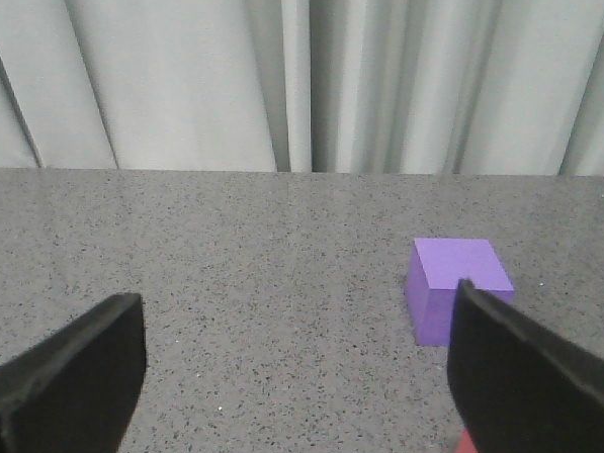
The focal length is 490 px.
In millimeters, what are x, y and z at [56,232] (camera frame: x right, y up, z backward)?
(-248, -5, -502)

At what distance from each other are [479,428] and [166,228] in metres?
0.45

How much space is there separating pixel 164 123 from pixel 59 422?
0.55 meters

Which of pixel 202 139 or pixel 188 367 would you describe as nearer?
pixel 188 367

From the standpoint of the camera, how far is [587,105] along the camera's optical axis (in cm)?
58.7

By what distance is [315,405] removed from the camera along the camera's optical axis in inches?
13.72

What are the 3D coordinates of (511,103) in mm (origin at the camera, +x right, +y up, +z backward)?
(244, 144, -582)

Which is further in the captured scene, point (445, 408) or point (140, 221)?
point (140, 221)

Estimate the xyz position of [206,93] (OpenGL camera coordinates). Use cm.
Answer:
(-10.8, 15.1, -55.6)

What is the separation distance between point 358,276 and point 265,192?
17.0cm

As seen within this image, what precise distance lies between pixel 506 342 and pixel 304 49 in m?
0.50

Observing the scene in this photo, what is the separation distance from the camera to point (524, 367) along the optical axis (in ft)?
0.27

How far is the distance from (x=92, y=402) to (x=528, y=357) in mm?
71

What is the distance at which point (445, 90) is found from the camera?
0.57 meters

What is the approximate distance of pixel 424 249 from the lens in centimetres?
39.7

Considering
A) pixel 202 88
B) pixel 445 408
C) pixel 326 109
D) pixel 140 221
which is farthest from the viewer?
pixel 326 109

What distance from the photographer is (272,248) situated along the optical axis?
1.598 ft

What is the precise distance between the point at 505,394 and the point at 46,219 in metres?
0.53

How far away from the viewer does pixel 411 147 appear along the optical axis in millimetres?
611

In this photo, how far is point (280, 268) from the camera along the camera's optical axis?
464mm

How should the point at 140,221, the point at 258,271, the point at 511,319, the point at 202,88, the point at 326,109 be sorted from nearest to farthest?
1. the point at 511,319
2. the point at 258,271
3. the point at 140,221
4. the point at 202,88
5. the point at 326,109

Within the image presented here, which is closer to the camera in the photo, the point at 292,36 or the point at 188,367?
the point at 188,367

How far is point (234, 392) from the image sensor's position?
0.35 m
